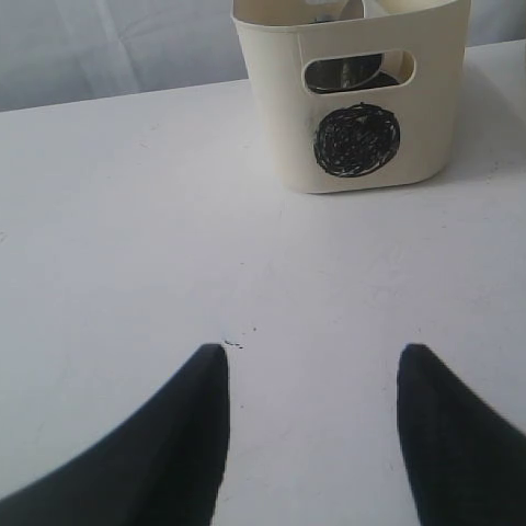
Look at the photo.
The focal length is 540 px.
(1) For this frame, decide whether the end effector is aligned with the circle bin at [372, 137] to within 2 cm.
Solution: No
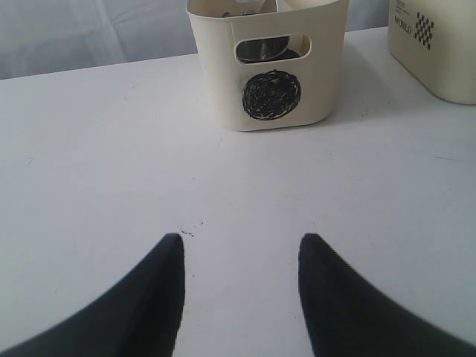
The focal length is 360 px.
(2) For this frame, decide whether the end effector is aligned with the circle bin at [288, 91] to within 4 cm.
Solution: No
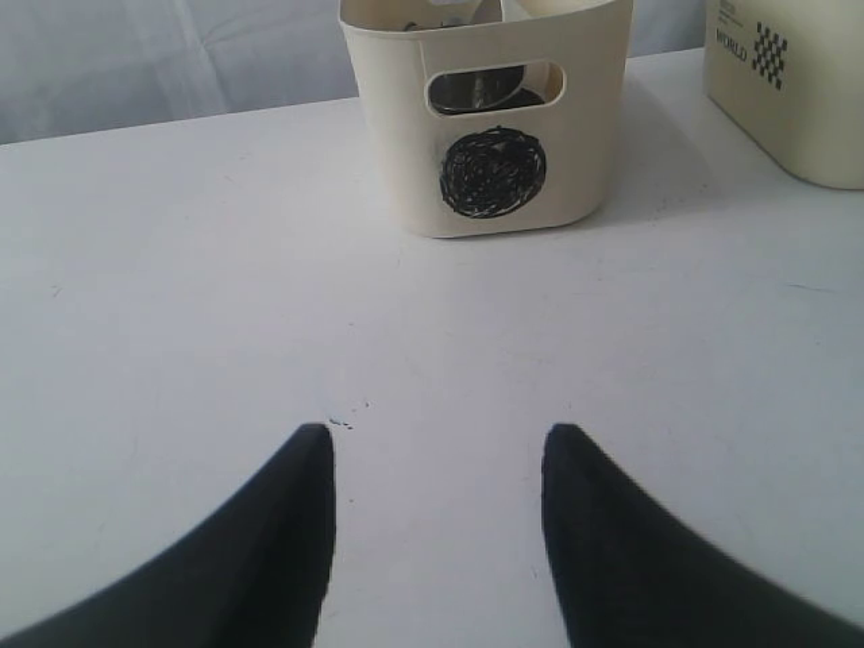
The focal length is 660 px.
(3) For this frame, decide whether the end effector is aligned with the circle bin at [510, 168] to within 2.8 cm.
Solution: No
